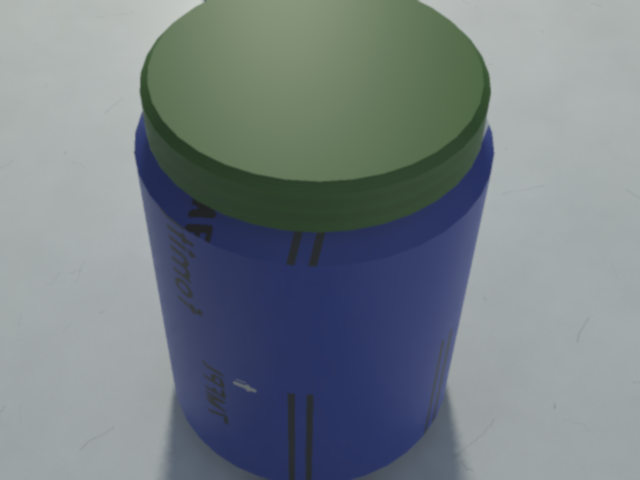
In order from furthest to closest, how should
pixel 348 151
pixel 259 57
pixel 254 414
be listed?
pixel 254 414, pixel 259 57, pixel 348 151

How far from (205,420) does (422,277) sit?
0.292 feet

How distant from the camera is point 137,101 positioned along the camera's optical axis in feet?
1.299

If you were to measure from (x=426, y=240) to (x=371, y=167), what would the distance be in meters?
0.024

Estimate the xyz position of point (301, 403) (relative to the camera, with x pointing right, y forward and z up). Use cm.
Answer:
(-0.5, 23.5, -4.2)

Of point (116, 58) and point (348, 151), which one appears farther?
point (116, 58)

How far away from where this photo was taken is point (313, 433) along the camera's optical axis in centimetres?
24.5

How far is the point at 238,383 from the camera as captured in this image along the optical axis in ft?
0.772

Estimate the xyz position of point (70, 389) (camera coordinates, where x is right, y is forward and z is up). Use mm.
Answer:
(-81, 294, -48)

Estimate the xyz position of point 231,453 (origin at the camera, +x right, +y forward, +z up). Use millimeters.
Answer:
(-26, 266, -62)

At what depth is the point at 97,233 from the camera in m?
0.342

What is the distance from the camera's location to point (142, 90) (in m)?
0.206

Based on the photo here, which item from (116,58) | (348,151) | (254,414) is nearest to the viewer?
(348,151)

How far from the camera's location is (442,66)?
21.2 centimetres

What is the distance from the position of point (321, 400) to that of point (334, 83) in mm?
82

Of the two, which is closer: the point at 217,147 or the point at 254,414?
the point at 217,147

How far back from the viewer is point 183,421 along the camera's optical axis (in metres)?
0.287

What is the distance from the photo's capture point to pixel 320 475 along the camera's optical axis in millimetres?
262

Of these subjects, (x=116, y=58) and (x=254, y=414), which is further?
(x=116, y=58)

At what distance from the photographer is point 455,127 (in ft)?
0.647

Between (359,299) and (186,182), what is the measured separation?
0.047 meters

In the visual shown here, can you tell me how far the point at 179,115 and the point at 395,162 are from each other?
0.049 metres

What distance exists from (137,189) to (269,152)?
0.587ft
